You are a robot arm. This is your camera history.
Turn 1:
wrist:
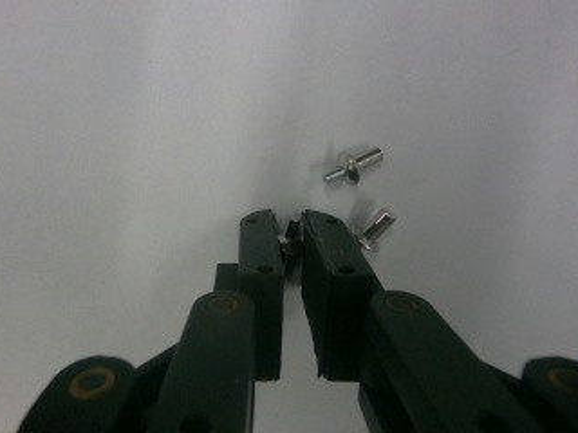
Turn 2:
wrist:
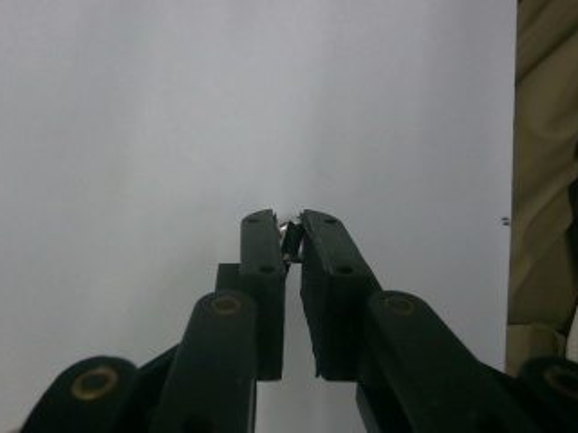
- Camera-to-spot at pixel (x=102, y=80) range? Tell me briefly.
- 14 cm from the camera.
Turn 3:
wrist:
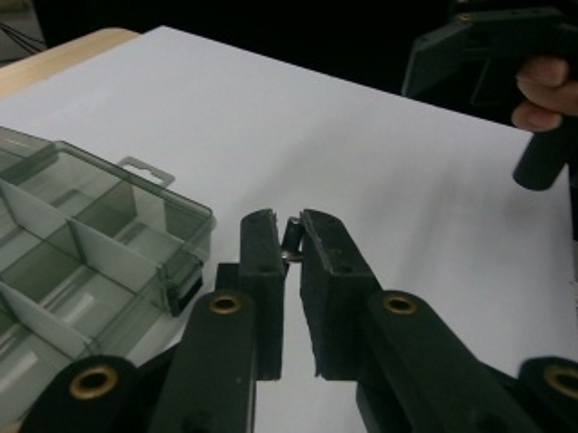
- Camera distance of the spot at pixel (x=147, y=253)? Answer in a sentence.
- It's 25 cm away.
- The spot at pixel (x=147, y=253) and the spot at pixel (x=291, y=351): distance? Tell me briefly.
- 11 cm
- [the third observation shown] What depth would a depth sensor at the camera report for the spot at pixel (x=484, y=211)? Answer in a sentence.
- It's about 33 cm away.
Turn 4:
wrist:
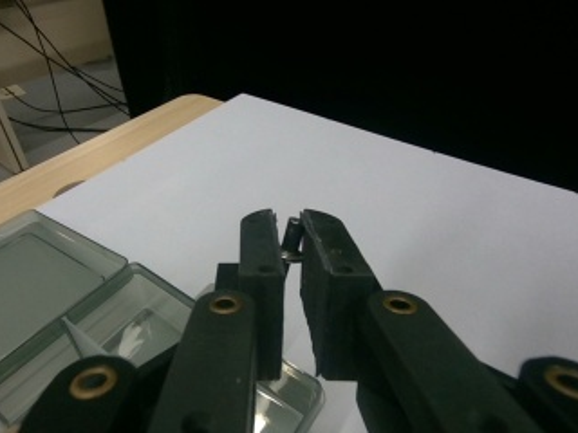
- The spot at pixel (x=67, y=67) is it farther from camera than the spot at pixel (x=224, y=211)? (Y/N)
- Y.
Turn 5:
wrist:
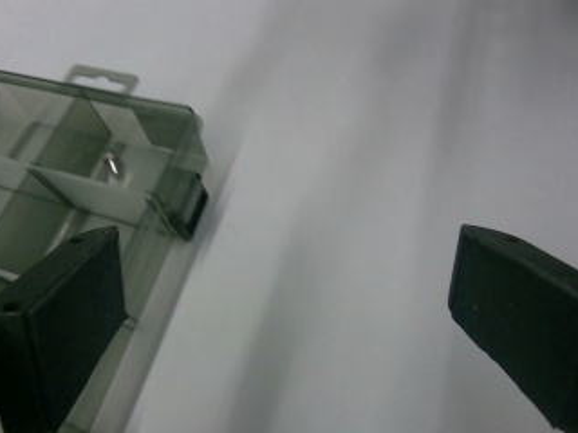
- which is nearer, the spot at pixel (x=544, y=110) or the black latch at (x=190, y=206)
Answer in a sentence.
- The black latch at (x=190, y=206) is closer to the camera.
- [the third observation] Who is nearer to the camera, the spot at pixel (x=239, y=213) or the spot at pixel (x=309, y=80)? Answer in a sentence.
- The spot at pixel (x=239, y=213) is in front.
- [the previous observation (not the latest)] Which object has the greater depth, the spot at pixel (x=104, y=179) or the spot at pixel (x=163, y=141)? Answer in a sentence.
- That's the spot at pixel (x=163, y=141).
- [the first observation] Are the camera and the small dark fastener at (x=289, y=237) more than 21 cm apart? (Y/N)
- N.
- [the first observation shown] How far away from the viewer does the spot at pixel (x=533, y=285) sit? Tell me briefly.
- 12 cm from the camera.
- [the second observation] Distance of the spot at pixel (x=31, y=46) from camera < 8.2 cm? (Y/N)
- N.
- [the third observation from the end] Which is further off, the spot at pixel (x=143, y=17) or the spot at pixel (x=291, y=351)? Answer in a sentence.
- The spot at pixel (x=143, y=17) is the farther one.
